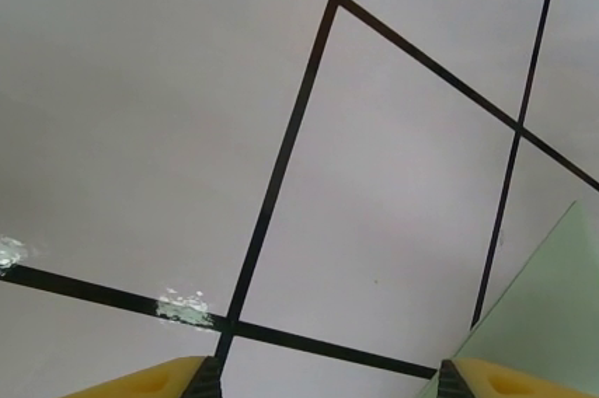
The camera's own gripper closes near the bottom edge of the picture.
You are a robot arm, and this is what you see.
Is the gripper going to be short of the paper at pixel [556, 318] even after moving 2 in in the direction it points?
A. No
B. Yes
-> B. Yes
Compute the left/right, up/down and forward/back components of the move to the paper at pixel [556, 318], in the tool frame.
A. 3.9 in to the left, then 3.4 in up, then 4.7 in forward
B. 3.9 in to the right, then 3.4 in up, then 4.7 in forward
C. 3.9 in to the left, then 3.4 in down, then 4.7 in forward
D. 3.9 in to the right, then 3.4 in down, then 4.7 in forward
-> D. 3.9 in to the right, then 3.4 in down, then 4.7 in forward
